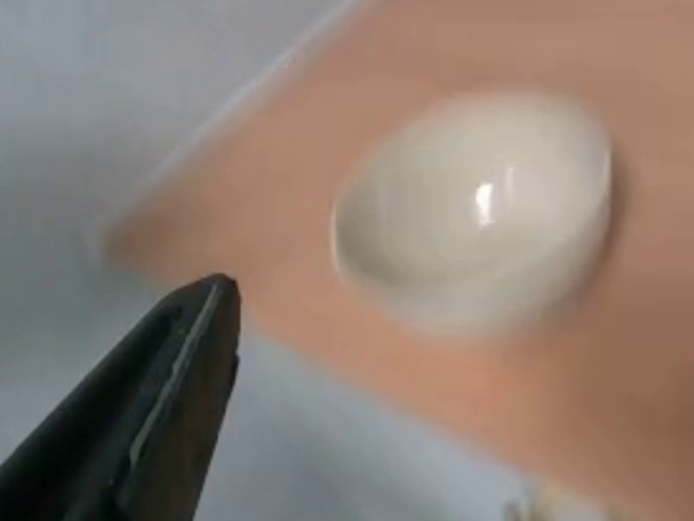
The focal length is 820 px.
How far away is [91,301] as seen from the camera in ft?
2.327

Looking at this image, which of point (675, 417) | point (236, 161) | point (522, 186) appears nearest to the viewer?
point (675, 417)

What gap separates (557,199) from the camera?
1.520 ft

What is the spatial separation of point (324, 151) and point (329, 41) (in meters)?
0.154

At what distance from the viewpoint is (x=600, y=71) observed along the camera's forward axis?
539mm

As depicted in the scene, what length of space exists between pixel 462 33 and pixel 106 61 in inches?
10.52

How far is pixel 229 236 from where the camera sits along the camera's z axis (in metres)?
0.607

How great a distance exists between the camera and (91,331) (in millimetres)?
718

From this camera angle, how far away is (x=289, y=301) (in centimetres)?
53.1

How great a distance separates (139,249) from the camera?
65.4 centimetres

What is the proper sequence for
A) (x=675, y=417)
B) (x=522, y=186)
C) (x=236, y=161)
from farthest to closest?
(x=236, y=161) → (x=522, y=186) → (x=675, y=417)

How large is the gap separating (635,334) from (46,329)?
0.483m

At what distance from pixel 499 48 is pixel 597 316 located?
274 millimetres

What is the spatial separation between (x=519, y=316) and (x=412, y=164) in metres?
0.137

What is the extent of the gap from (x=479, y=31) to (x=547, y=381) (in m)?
0.337

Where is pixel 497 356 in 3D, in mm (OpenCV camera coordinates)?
(79, 51, 424)

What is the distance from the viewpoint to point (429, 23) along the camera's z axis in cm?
67.9

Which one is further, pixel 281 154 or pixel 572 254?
pixel 281 154

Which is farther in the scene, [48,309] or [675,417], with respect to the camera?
[48,309]

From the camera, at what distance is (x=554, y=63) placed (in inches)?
22.41

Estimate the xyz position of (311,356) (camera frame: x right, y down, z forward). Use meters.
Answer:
(-0.019, 0.057, 0.490)

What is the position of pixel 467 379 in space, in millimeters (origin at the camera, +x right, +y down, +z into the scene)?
(64, 63, 425)
